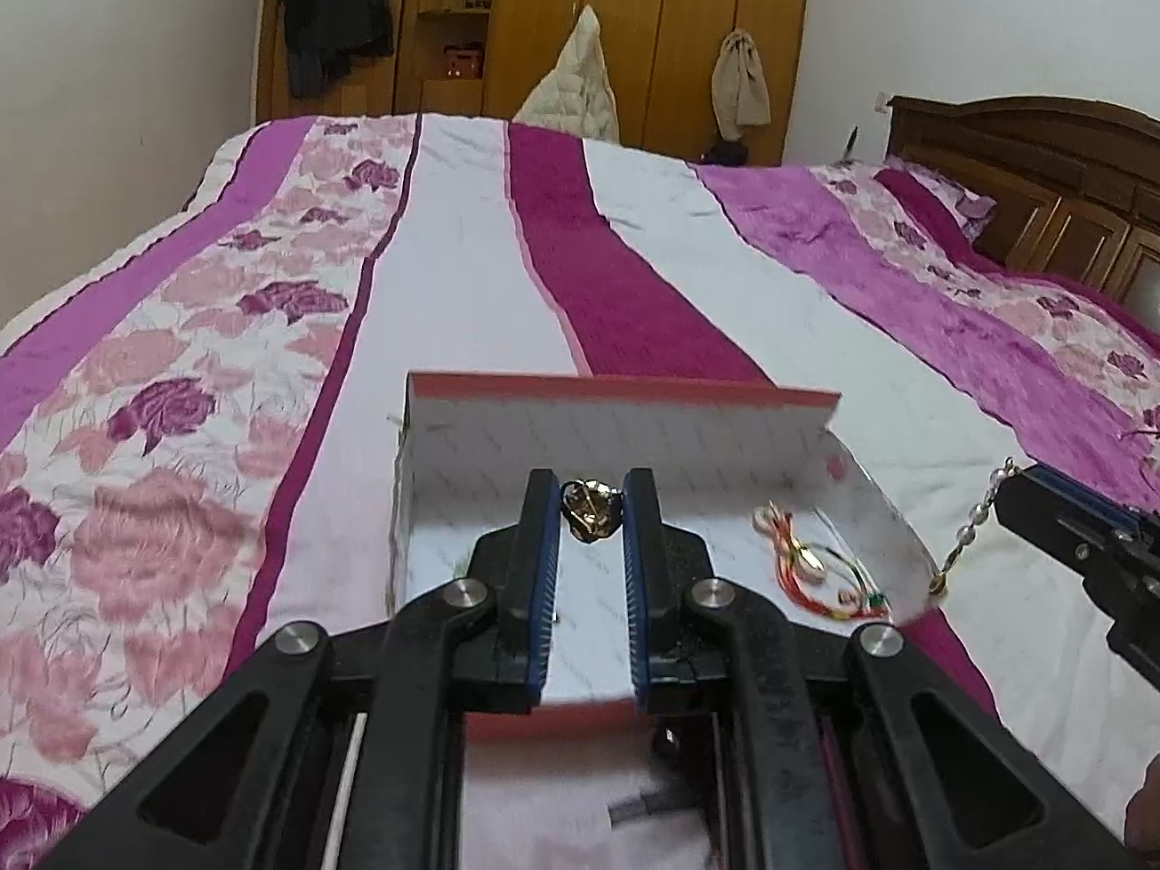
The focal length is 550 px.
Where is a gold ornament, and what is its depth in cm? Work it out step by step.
Pixel: (590, 511)
Edge pixels: (591, 480), (591, 543)
Size in pixels = 543 - 480 = 63 px
Real size: about 1.4 cm
Depth = focal length * real size / size in pixels = 550 * 1.4 / 63 = 12.2 cm
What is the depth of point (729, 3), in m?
2.28
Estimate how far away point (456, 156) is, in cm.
108.7
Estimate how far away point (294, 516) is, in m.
0.27
